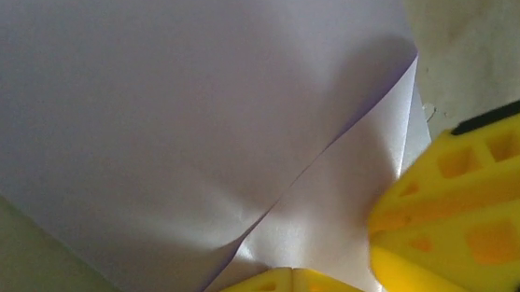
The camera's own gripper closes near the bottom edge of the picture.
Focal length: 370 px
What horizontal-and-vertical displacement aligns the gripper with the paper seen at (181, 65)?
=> Left: 21 mm, then up: 57 mm
